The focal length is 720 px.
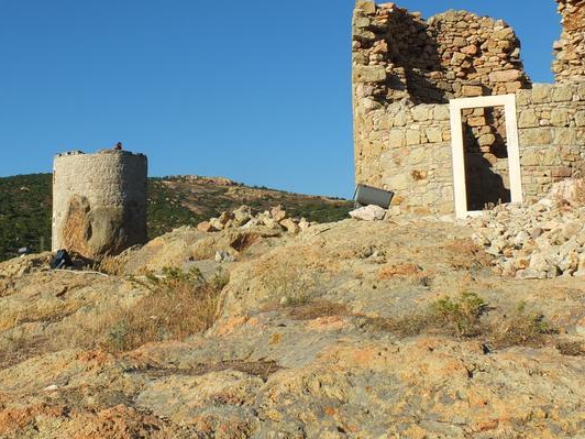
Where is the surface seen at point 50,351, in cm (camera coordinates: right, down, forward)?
(-264, 144, 775)

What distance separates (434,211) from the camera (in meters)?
12.5

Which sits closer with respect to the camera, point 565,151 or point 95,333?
point 95,333

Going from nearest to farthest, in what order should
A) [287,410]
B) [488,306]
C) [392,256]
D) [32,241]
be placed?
[287,410]
[488,306]
[392,256]
[32,241]

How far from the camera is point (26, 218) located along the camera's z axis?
4191cm

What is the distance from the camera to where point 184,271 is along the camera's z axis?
10690 millimetres

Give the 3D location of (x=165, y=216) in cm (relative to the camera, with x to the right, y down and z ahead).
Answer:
(-782, -20, 4384)

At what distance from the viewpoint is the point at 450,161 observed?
1253cm

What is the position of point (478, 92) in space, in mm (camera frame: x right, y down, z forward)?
(3857, -2656, 15353)

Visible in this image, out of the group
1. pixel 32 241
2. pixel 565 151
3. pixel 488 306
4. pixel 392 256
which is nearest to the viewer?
pixel 488 306

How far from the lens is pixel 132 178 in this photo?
16.0 meters

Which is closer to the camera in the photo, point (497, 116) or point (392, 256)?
point (392, 256)

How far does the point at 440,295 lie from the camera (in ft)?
24.9

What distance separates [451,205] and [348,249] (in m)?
3.54

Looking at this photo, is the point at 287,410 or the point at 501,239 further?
the point at 501,239

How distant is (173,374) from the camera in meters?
5.88

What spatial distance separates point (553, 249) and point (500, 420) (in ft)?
14.5

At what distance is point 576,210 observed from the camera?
9825mm

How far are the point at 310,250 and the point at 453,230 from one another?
82.9 inches

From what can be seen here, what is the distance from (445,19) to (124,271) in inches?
335

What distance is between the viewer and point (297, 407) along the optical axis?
4.90 meters

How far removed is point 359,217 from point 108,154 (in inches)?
247

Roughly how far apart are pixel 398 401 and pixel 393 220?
23.1ft
